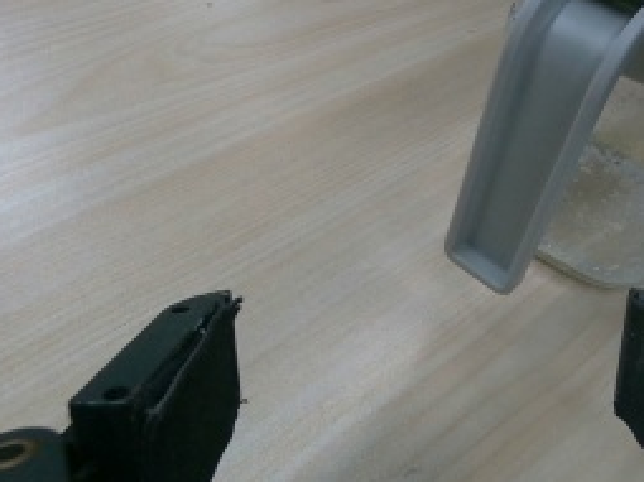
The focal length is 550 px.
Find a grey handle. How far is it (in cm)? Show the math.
Pixel: (577, 34)
Opposite edges: (491, 99), (582, 148)
Size in pixels = √((582 − 491)² + (148 − 99)²) = 103 px
True size ≈ 2.1 cm
Distance = focal length × true size ÷ size in pixels = 550 × 2.1 ÷ 103 = 11.2 cm
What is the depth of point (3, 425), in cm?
13.1
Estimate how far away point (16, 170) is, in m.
0.18
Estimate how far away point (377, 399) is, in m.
0.14
